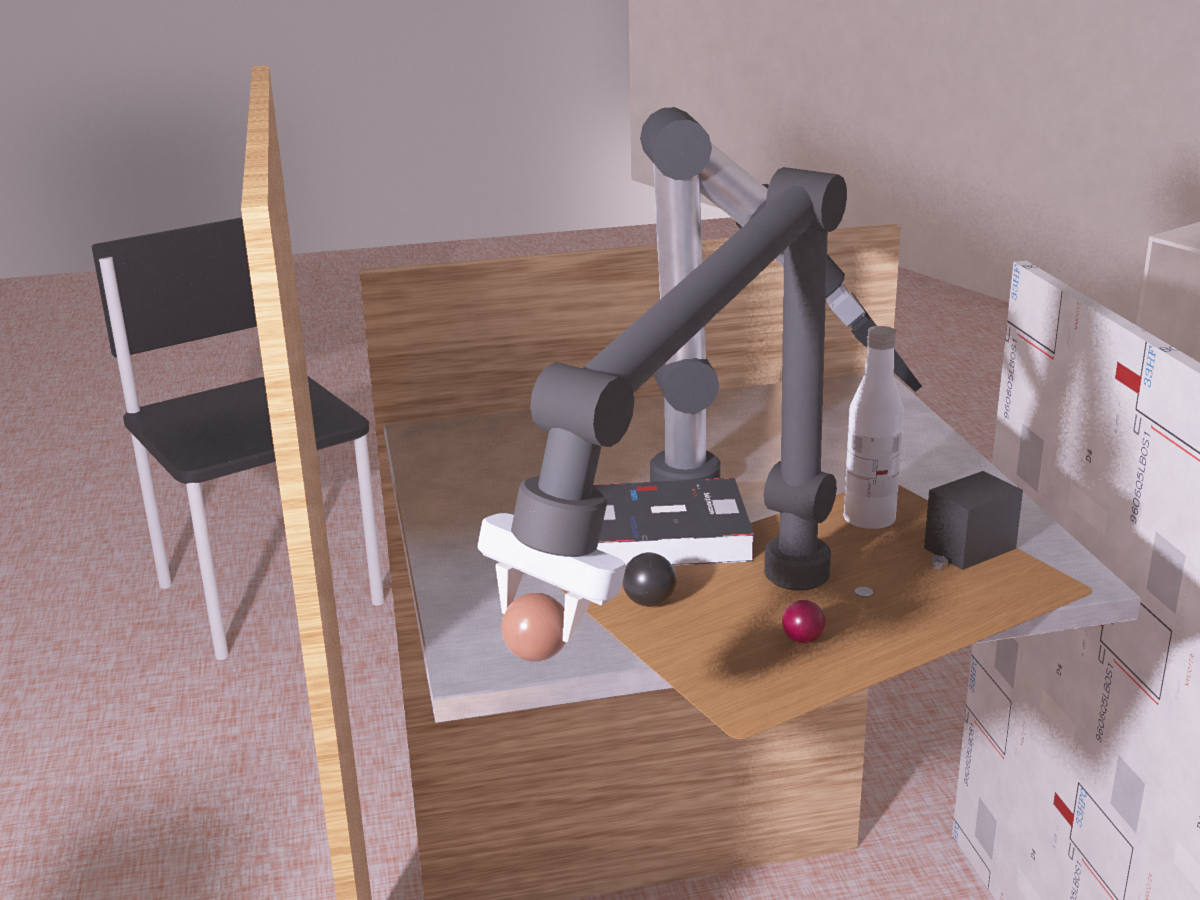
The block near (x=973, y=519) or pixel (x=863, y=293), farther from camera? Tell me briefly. Looks like pixel (x=863, y=293).
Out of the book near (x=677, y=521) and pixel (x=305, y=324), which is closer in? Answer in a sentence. That's the book near (x=677, y=521).
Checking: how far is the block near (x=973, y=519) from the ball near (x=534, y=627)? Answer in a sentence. They're about 0.61 meters apart.
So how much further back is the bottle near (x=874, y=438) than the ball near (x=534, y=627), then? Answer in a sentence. It's 0.47 meters farther away.
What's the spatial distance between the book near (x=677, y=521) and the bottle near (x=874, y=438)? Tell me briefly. Close to 0.24 meters.
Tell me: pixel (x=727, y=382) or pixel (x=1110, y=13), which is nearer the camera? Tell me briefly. Looks like pixel (x=727, y=382).
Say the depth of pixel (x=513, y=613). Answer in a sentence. Pixel (x=513, y=613) sits about 1.07 meters away.
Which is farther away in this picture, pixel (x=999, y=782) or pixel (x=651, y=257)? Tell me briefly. Probably pixel (x=999, y=782).
